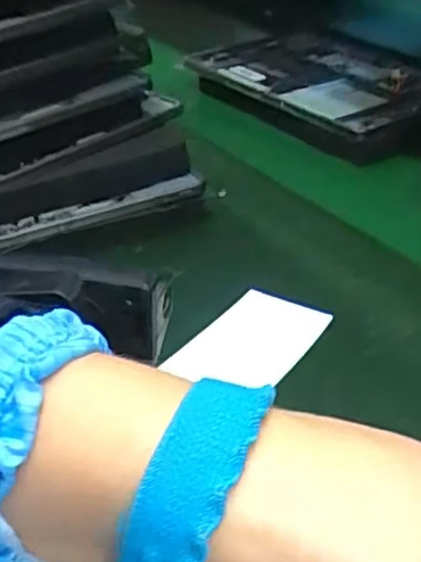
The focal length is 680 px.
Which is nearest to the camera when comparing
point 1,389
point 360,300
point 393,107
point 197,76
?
point 1,389

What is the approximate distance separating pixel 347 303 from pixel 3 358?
258mm

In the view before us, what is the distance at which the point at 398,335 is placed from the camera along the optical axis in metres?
0.362

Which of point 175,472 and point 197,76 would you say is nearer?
point 175,472

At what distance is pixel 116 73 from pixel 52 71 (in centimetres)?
4.9

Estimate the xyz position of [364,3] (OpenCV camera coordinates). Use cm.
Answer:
(25.7, -46.1, 112.9)

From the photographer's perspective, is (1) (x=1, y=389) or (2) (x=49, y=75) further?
(2) (x=49, y=75)

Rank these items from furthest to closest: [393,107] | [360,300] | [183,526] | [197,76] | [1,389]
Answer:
[197,76] → [393,107] → [360,300] → [1,389] → [183,526]

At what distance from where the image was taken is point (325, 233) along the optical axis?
450 millimetres

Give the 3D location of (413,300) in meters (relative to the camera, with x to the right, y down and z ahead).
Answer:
(0.116, 0.011, 0.380)

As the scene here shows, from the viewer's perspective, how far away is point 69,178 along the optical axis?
442mm

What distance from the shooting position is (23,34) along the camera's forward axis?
0.405 metres

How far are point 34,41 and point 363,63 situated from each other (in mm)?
432

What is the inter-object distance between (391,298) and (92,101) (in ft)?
0.767

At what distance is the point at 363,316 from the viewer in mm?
378

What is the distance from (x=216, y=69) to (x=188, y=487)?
64.0 cm

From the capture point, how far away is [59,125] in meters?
0.445

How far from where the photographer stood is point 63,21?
1.364 feet

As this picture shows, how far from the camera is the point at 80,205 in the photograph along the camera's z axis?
447 mm

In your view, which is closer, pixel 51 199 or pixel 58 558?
pixel 58 558

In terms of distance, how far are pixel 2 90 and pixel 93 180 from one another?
75 millimetres

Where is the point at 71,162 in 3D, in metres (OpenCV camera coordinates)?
(-0.091, -0.078, 0.455)

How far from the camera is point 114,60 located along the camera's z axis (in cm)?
45.5
